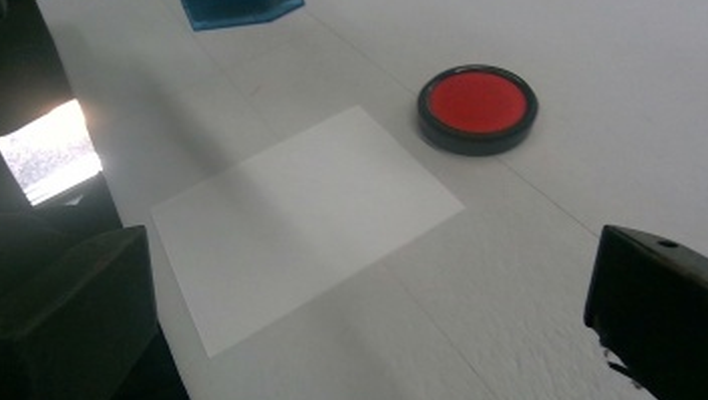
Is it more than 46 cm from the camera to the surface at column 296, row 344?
no
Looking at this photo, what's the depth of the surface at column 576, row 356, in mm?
around 183 mm
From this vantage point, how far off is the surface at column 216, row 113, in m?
around 0.299 m
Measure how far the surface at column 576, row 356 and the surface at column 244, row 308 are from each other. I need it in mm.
around 147 mm
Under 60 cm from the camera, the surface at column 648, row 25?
yes
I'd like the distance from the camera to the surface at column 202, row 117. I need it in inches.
around 11.7 in
